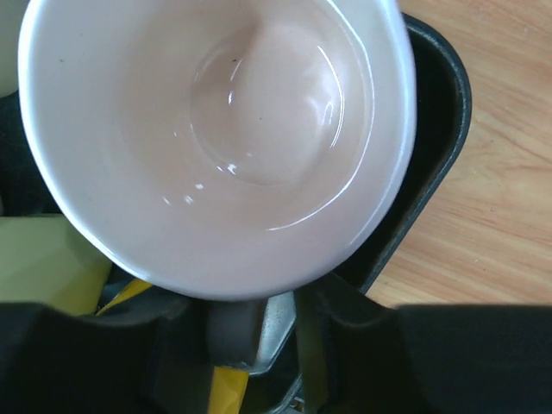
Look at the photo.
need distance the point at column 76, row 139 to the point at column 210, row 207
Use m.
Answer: 0.050 m.
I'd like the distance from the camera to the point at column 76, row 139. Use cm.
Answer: 8.9 cm.
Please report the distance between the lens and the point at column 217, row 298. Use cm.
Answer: 8.8 cm.
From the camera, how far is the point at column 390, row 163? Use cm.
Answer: 7.8 cm.
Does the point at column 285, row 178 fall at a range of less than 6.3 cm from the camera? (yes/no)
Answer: No.
